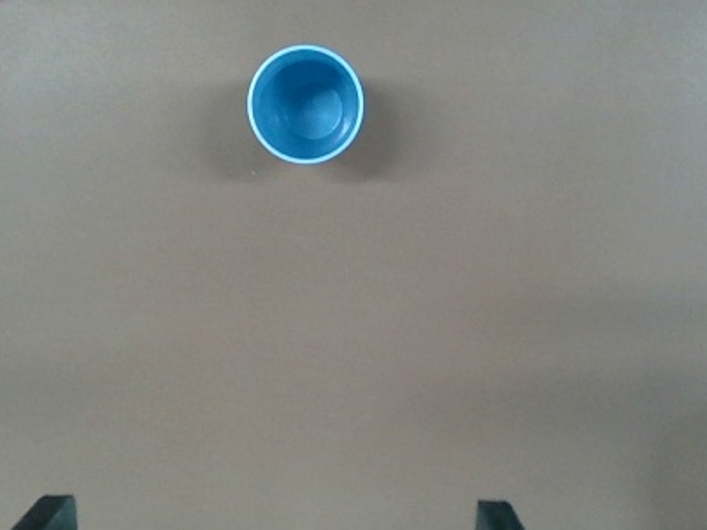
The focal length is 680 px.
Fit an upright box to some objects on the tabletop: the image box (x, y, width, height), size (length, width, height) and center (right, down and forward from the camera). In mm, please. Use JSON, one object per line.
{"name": "blue cup", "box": [247, 44, 118, 121], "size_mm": [81, 81, 87], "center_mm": [-34, -120, 520]}

